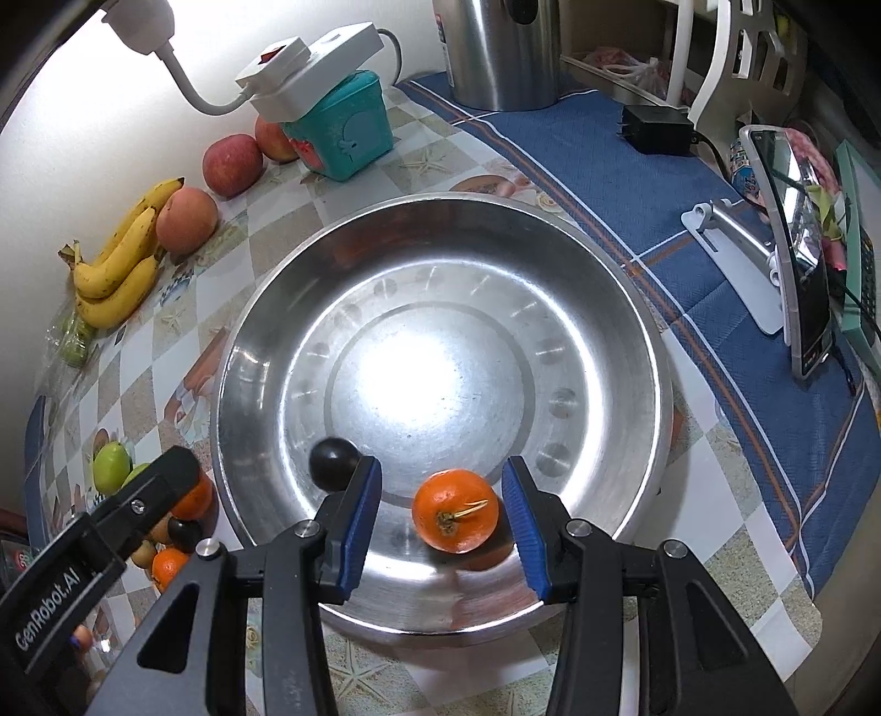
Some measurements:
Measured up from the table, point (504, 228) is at 2.2 cm.
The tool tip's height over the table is 3.3 cm.
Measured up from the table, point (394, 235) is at 1.7 cm.
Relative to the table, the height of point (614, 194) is 0.0 cm.
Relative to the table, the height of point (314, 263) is 2.3 cm.
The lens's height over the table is 16.6 cm.
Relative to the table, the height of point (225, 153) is 5.2 cm.
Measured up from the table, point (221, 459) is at 3.0 cm.
